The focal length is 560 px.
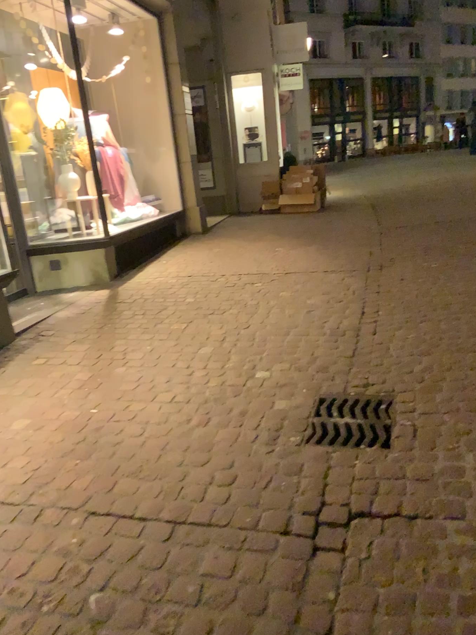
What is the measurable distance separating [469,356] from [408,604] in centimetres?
173

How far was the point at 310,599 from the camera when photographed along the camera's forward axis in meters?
1.65

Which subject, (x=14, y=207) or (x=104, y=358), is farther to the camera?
(x=14, y=207)

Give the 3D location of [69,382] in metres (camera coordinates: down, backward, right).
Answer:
(0.38, -3.27, -0.98)

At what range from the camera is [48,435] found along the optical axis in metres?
2.71

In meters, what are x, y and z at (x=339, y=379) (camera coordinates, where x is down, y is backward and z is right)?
(0.33, -3.00, 0.54)

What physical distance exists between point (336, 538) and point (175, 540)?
0.55 m

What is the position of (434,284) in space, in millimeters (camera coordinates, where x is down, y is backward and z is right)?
(-252, -4285, 1510)

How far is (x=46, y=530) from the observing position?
206 centimetres

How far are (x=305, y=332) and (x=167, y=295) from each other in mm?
1531

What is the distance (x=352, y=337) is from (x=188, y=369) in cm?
105

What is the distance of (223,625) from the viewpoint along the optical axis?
1.58m

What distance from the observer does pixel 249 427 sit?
2618mm

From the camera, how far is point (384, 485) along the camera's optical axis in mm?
2083

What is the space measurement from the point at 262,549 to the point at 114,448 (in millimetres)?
949

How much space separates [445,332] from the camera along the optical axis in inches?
133

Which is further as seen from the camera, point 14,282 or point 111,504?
point 14,282

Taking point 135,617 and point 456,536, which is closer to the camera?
point 135,617

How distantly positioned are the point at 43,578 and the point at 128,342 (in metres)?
2.07

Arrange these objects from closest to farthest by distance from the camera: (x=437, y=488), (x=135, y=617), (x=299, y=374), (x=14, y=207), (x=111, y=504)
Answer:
1. (x=135, y=617)
2. (x=437, y=488)
3. (x=111, y=504)
4. (x=299, y=374)
5. (x=14, y=207)

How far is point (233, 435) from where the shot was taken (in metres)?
2.56

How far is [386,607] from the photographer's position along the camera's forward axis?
1585 millimetres

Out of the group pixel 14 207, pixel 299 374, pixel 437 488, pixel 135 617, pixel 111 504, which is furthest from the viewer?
pixel 14 207
